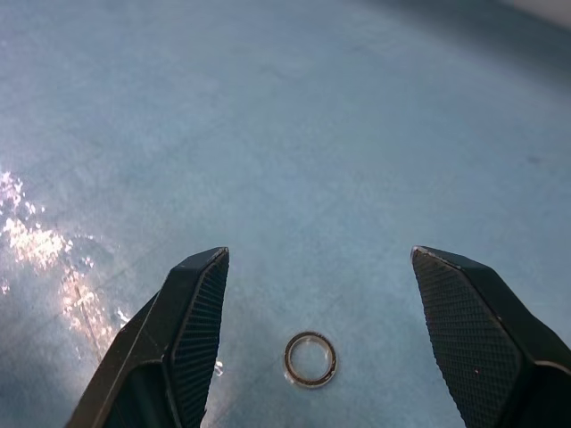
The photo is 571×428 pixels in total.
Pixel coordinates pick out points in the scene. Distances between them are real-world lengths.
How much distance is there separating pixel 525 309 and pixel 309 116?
20.0 cm

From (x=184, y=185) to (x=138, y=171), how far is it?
1.13 inches

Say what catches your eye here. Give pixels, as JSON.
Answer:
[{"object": "small loose ring", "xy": [309, 358]}]

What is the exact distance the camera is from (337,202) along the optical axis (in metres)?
0.200

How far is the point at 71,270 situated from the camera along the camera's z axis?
163 mm

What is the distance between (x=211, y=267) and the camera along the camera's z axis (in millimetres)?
86

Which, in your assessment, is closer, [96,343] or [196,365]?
[196,365]

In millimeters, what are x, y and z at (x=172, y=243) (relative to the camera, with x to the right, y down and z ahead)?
(-54, 15, 175)

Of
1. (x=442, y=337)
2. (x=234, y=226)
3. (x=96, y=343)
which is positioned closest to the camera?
(x=442, y=337)

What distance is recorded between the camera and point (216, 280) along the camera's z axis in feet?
0.295

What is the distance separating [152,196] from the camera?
0.193 m

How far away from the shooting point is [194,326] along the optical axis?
0.071m

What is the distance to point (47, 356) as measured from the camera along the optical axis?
0.139m

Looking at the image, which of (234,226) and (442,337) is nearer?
(442,337)

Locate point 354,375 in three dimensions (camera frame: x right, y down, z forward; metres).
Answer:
(0.030, 0.066, 0.144)

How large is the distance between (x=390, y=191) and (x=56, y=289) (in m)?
0.178

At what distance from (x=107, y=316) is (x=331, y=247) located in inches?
4.26

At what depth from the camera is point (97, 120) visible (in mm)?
228
